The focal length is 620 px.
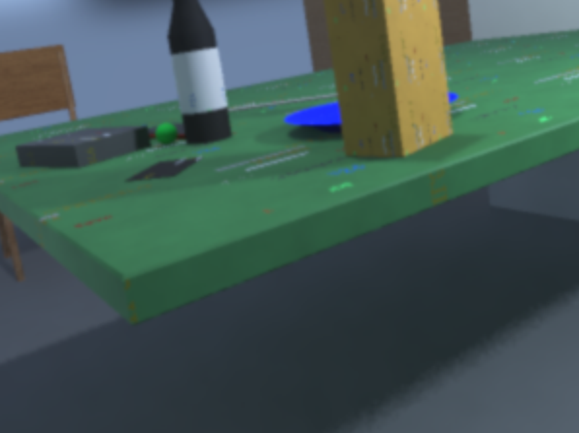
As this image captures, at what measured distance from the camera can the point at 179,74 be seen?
750 millimetres

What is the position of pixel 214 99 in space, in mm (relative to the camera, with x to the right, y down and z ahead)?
(-95, -147, 759)

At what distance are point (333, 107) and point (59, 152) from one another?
350 millimetres

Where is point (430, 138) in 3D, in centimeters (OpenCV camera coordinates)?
(12.6, -7.2, 55.8)

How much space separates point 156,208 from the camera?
19.08 inches

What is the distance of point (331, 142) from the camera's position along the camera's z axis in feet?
2.112

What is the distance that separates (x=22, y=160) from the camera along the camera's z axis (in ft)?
2.658

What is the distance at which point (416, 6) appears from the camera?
1.728 feet

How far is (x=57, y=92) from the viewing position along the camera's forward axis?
2.624 metres

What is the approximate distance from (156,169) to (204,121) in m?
0.143

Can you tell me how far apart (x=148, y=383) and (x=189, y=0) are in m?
1.013

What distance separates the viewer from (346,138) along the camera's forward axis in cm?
55.8

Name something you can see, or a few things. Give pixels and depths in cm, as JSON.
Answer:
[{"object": "box", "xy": [84, 148], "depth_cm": 73.5}, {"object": "bottle", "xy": [195, 61], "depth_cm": 73.9}]

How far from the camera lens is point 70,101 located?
264.9 cm
